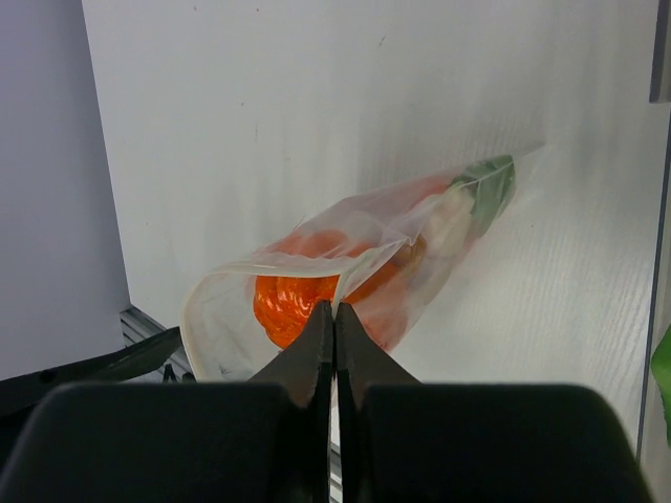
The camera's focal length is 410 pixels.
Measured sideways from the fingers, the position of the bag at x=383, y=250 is 2 cm right.
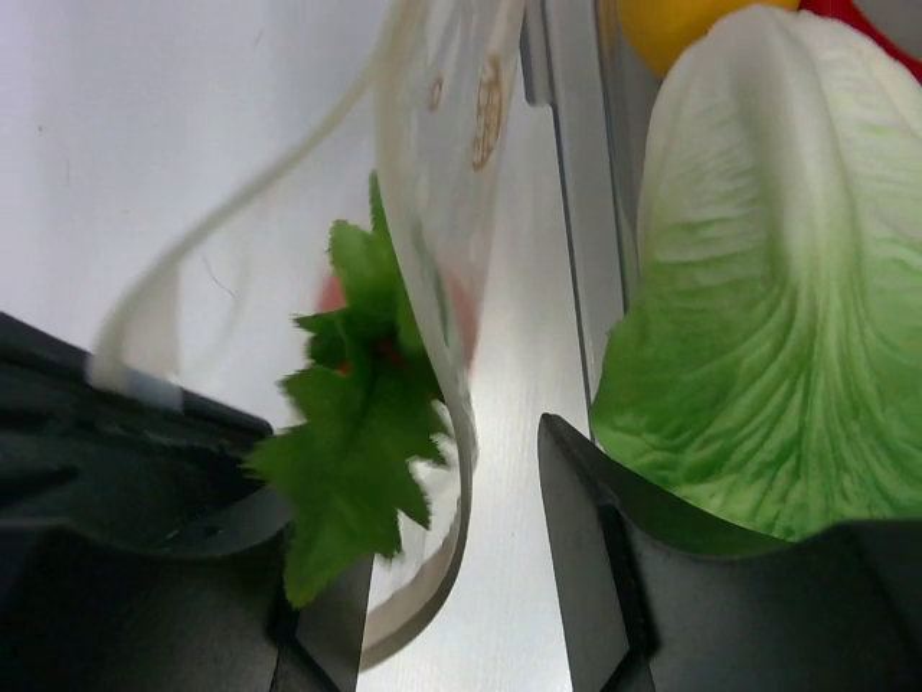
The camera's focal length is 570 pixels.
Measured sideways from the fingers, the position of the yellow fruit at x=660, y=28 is 7 cm right.
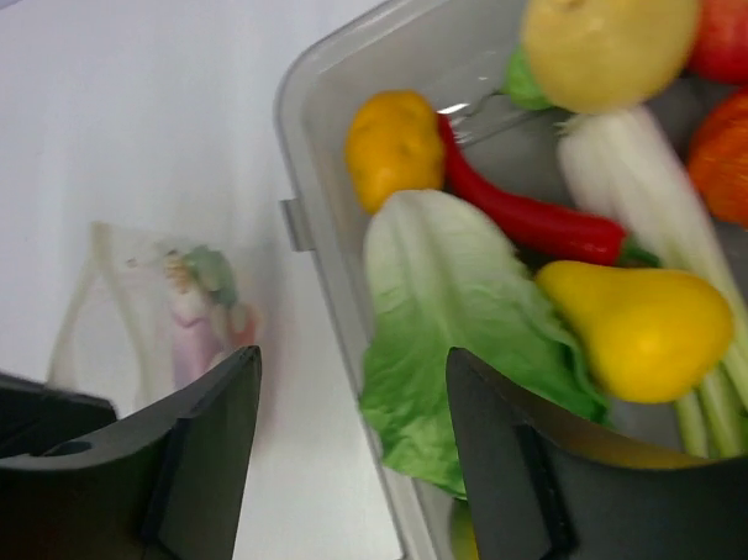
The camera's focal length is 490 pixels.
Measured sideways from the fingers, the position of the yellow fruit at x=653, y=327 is 13 cm right.
